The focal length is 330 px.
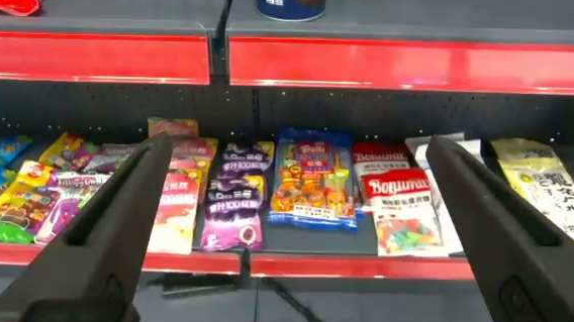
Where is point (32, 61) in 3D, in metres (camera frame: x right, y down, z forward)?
(-0.226, -0.089, 0.284)

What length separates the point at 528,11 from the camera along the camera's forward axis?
0.314 meters

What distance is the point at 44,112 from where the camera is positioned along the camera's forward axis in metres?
0.709

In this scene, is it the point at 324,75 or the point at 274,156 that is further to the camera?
the point at 274,156

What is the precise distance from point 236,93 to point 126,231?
60.4 centimetres

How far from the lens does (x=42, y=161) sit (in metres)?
0.650

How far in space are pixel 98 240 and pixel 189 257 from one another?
1.632 feet

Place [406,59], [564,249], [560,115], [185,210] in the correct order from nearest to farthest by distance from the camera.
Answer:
1. [564,249]
2. [406,59]
3. [185,210]
4. [560,115]

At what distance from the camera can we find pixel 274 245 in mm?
555

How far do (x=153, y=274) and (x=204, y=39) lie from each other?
2.435 ft

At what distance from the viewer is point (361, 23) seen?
0.949ft

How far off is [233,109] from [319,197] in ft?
0.853

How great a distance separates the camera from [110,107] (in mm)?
696

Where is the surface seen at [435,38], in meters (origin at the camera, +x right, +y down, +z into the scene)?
(0.120, -0.099, 0.269)

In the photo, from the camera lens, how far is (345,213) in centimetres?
57.8

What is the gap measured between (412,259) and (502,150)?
0.353 metres

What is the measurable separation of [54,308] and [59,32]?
292 millimetres

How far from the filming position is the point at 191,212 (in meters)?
0.572

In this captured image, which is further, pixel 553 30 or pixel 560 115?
pixel 560 115

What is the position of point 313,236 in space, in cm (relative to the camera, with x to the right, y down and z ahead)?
(4.6, 13.0, 57.0)

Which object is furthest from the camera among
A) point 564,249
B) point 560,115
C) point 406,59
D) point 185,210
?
point 560,115

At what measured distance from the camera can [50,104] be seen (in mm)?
696

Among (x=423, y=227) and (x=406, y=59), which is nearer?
(x=406, y=59)
